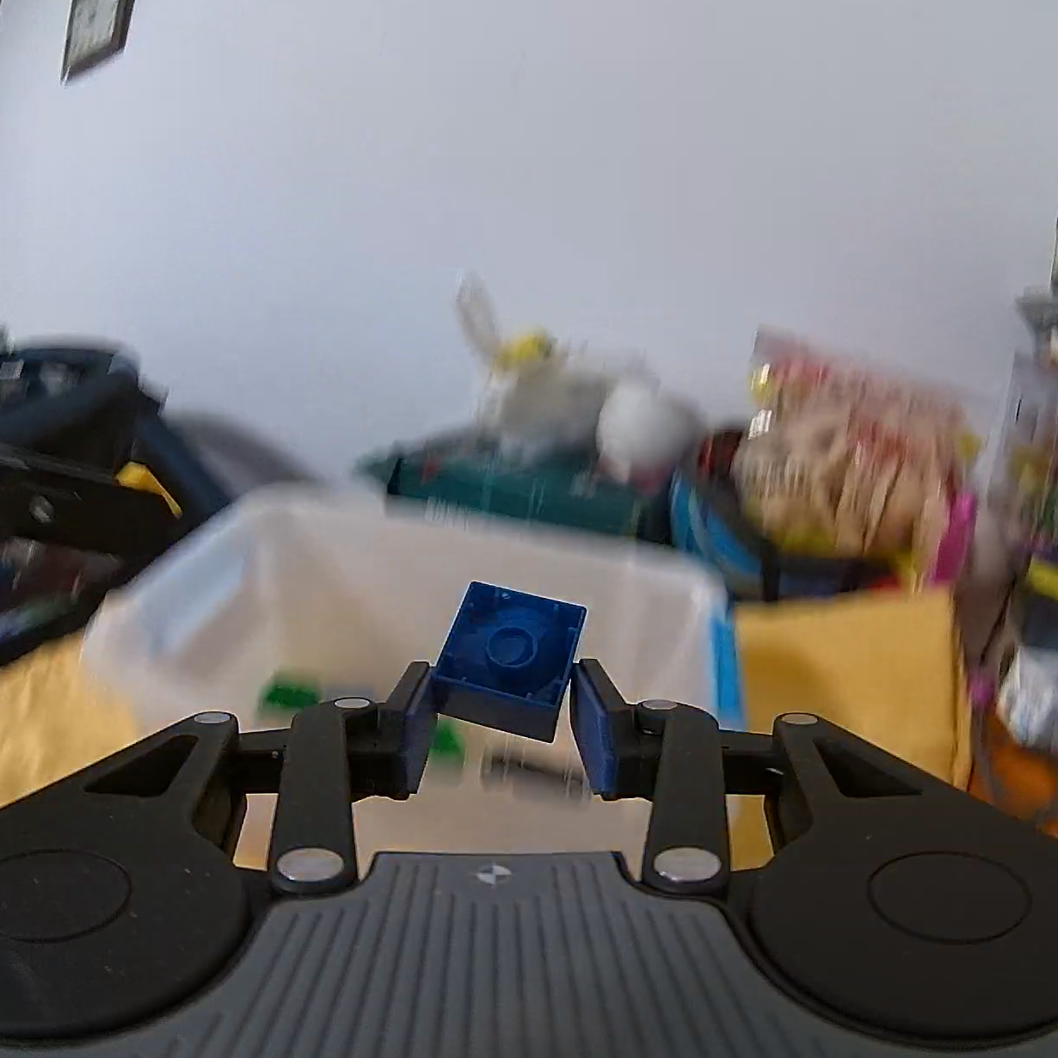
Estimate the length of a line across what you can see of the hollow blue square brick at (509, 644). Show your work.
Real span ≈ 3.0 cm
Endpoints: (488, 726), (523, 594)
Apparent span = √((523 − 488)² + (726 − 594)²) = 137 px
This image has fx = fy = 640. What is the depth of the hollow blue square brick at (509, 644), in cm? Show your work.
Depth = focal length × real span ÷ apparent span = 640 × 3.0 ÷ 137 = 14.0 cm
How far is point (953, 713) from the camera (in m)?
0.325
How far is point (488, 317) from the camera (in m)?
0.518
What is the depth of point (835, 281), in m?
0.541
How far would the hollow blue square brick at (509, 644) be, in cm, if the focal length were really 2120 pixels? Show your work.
Depth = focal length × real span ÷ apparent span = 2120 × 3.0 ÷ 137 = 46.4 cm
